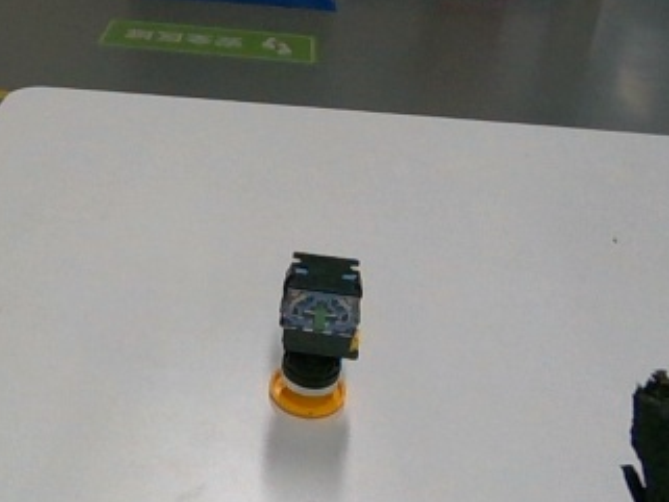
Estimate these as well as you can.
point 36,232 depth: 51.9 centimeters
point 372,136 distance from lens: 70.6 centimeters
range to point 290,419: 40.2 centimeters
